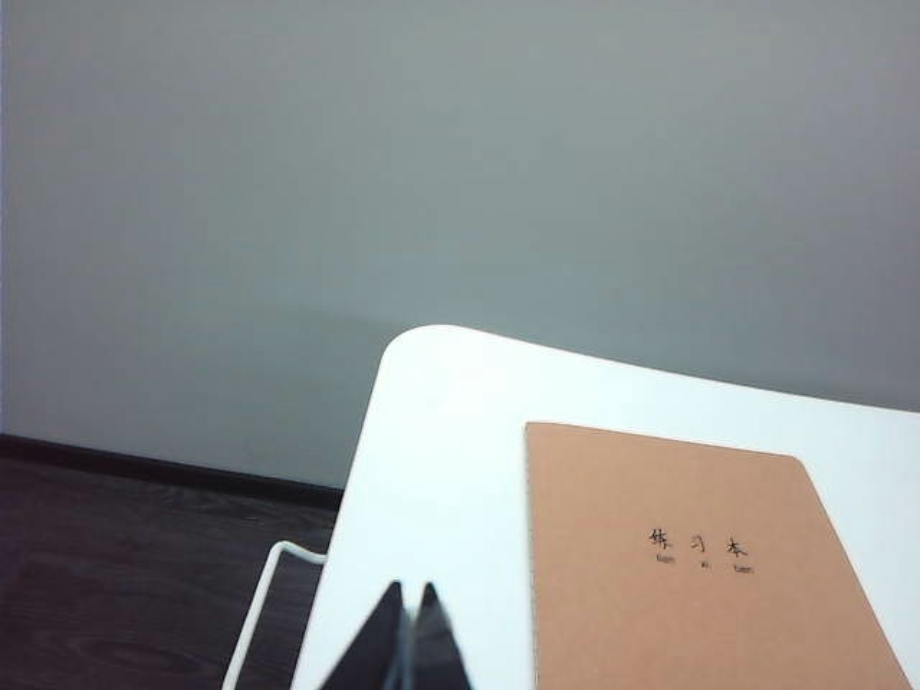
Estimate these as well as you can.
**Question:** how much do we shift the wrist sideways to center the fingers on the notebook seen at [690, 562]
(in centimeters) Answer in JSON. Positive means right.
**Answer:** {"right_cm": 12.2}

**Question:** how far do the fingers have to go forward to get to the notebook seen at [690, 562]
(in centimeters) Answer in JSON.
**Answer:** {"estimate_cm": 18.3}

